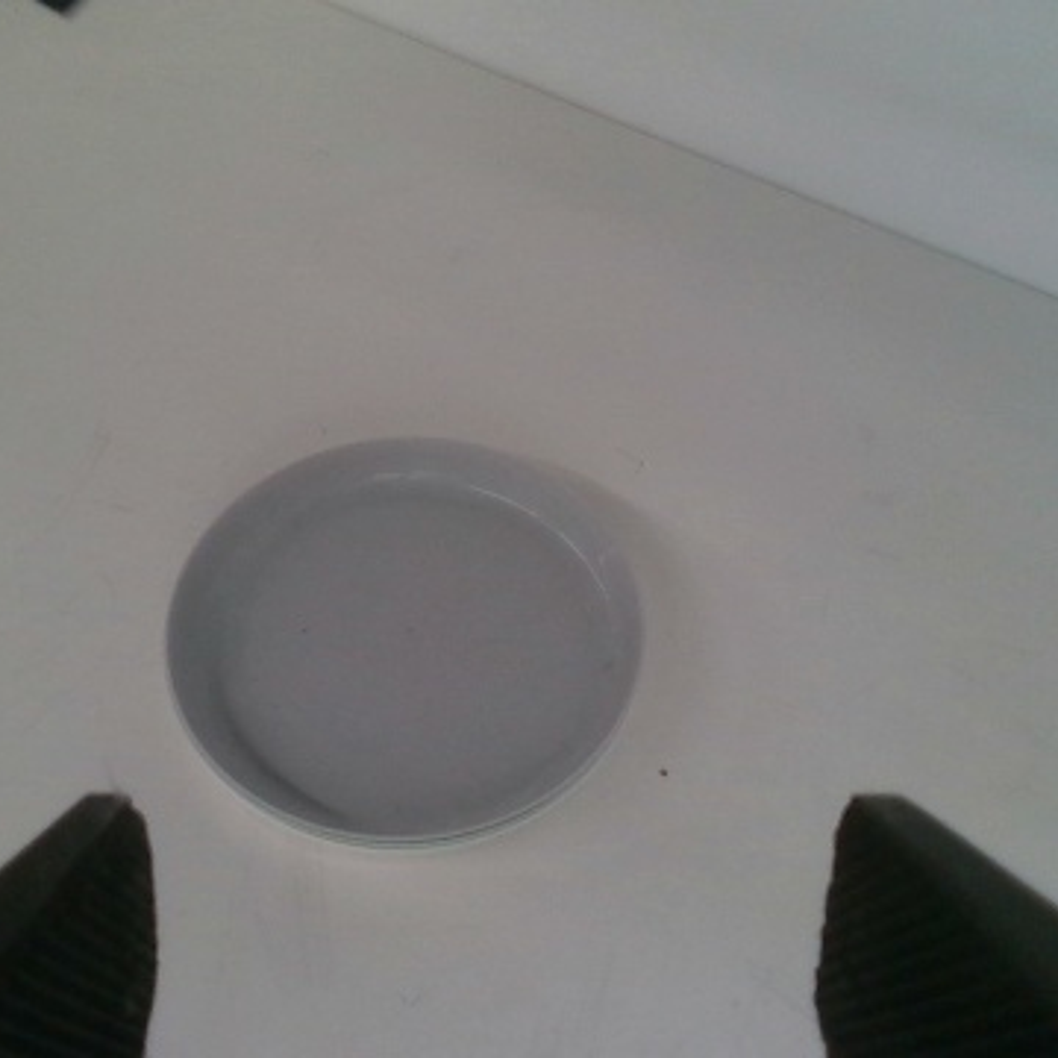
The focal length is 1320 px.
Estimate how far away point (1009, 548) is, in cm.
55.2
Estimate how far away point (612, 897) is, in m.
0.47
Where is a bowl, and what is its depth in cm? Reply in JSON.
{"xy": [404, 633], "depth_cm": 53.1}
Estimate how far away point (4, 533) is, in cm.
57.4
